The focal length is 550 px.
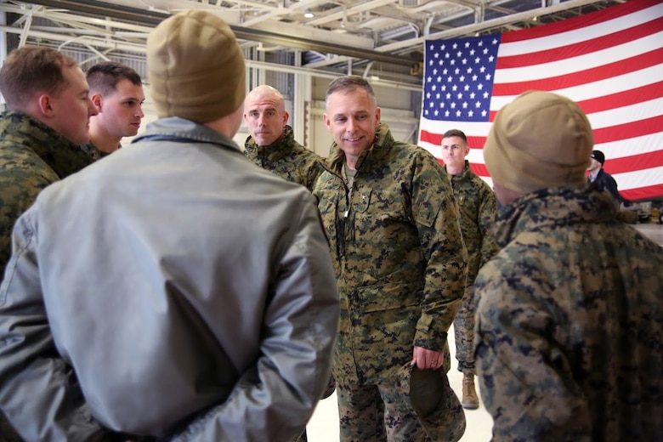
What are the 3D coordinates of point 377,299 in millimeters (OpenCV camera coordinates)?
(185, 313, 2205)

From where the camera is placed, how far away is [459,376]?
4344mm

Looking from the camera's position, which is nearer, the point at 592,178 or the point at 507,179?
the point at 507,179

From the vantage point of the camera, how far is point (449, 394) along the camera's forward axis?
7.29ft

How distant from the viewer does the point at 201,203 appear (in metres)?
0.97

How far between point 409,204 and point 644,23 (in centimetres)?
548

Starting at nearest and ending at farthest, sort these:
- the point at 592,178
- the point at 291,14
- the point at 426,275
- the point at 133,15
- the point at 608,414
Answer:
the point at 608,414 < the point at 426,275 < the point at 592,178 < the point at 133,15 < the point at 291,14

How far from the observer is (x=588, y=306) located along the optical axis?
1.12m

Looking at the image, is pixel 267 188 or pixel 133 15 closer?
pixel 267 188

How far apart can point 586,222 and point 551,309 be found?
0.68ft

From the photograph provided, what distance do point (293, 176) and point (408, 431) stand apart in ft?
4.48

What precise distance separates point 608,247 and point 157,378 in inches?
36.8

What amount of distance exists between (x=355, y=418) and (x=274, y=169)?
51.9 inches

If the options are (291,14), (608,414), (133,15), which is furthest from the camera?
(291,14)

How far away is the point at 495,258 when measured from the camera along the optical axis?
1.19 m

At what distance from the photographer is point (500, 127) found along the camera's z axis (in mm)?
1259

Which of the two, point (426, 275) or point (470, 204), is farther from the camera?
point (470, 204)

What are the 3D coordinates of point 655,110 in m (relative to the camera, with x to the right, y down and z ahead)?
(3.58, -1.22, 6.11)

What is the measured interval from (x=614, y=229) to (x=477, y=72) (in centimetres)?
720

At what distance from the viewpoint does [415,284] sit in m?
2.23

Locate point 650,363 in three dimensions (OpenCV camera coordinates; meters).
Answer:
(0.69, 0.31, 1.19)

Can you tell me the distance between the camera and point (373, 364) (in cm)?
221

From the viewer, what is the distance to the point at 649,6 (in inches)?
240
